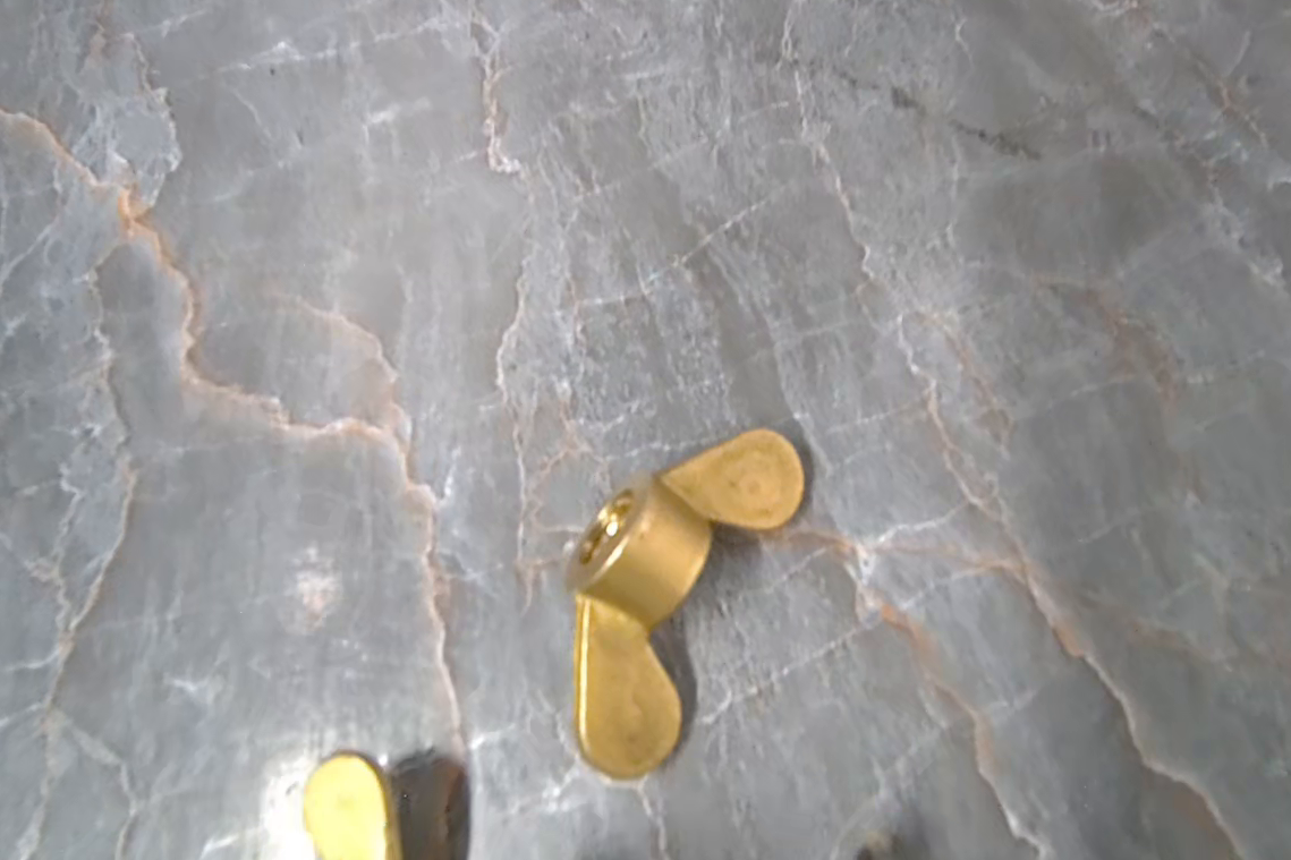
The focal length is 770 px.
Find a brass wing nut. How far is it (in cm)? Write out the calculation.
Location: (647, 538)
Opposite edges: (578, 737), (732, 438)
Size in pixels = √((732 − 578)² + (737 − 438)²) = 336 px
Physical size ≈ 4.2 cm
Depth = focal length × physical size / size in pixels = 770 × 4.2 / 336 = 9.6 cm
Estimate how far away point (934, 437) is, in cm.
11.5
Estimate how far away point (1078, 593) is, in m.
0.108
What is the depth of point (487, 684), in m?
0.106
